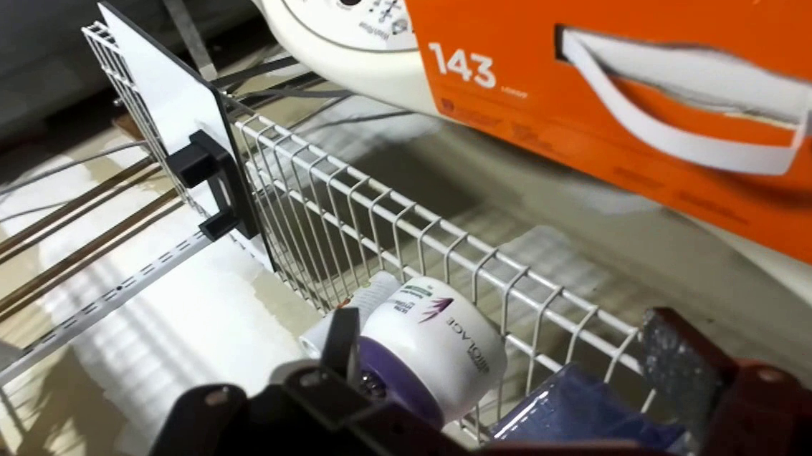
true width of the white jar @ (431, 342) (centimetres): 9.6
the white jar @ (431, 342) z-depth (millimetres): 353
